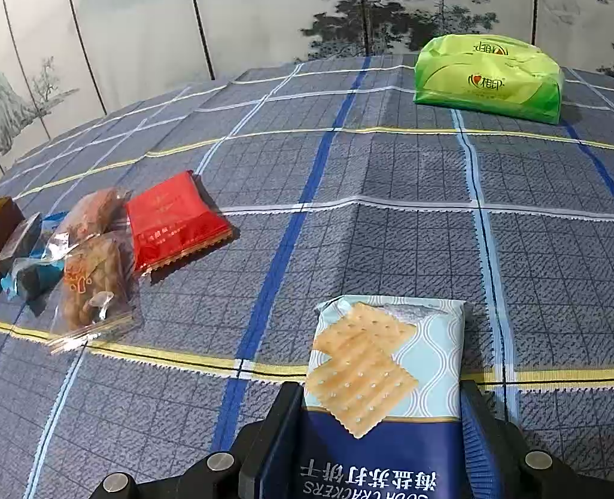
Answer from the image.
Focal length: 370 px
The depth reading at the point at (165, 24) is 97cm.
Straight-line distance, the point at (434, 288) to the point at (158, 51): 125cm.
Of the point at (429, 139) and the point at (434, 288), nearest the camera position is the point at (434, 288).
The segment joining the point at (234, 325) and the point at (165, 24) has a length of 119cm.
